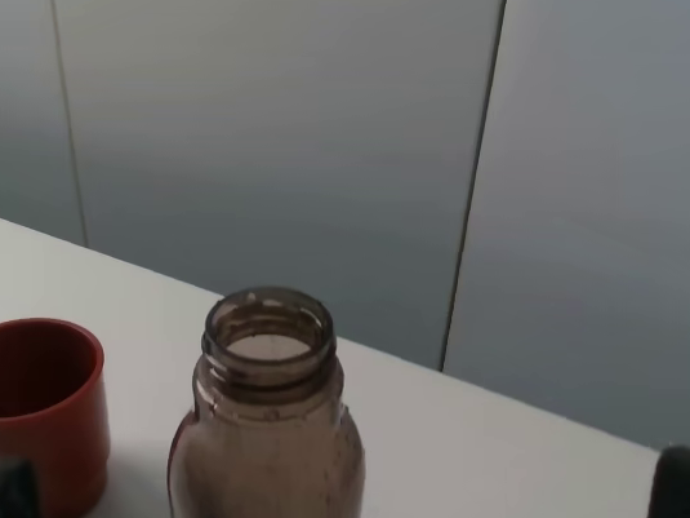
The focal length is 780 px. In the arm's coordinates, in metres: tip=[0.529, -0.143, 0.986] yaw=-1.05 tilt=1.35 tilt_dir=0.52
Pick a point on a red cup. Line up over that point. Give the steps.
Red cup: pixel (16, 388)
Going straight down, the gripper lands: below the image
Error right in the image ≈ -0.157 m
Error up in the image ≈ 0.247 m
Image right, in the arm's axes = (cos(yaw), sin(yaw)) = (cos(-1.05), sin(-1.05)) = (0.498, -0.867)
Image up, in the arm's axes = (-sin(yaw), cos(yaw)) = (0.867, 0.498)
Move = error right × image right + error up × image up = -0.157 × (0.498, -0.867) + 0.247 × (0.867, 0.498) = (0.136, 0.259) m
Target = tip + move = (0.529, -0.143) + (0.136, 0.259) = (0.665, 0.116) m
Length of the move = √(0.136² + 0.259²) = 0.293 m
Lined up before the move (within 0.02 m)? 0.293 ≥ 0.02, so no
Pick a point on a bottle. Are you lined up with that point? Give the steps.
Bottle: pixel (265, 469)
Going straight down, the gripper lands: below the image
Error right in the image ≈ -0.013 m
Error up in the image ≈ 0.081 m
Image right, in the arm's axes = (cos(yaw), sin(yaw)) = (cos(-1.05), sin(-1.05)) = (0.498, -0.867)
Image up, in the arm's axes = (-sin(yaw), cos(yaw)) = (0.867, 0.498)
Move = error right × image right + error up × image up = -0.013 × (0.498, -0.867) + 0.081 × (0.867, 0.498) = (0.064, 0.052) m
Target = tip + move = (0.529, -0.143) + (0.064, 0.052) = (0.593, -0.091) m
Length of the move = √(0.064² + 0.052²) = 0.082 m
Lined up (within 0.02 m)? 0.082 ≥ 0.02, so no
